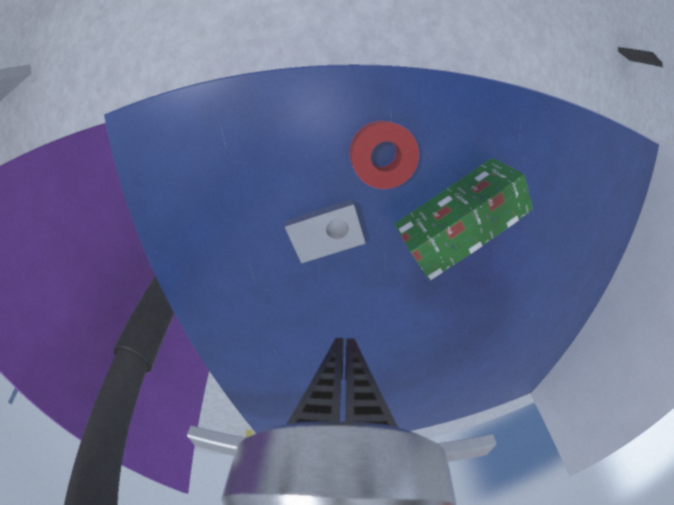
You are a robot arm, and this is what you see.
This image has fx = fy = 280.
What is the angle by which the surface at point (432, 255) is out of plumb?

90 deg.

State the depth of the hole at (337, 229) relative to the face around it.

0.4 inches.

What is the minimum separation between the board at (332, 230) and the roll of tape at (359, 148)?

1.0 inches.

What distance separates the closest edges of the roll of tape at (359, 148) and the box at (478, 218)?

1.8 inches.

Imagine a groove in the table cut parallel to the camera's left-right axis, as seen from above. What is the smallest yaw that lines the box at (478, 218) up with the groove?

36 deg.

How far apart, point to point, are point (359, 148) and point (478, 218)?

5.5 inches.

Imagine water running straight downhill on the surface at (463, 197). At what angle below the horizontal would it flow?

90 deg.

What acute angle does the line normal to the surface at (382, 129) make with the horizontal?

89 deg.

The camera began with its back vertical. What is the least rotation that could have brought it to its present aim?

56 deg.

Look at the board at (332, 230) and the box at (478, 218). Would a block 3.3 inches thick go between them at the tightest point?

No.

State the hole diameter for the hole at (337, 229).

1.0 inches.

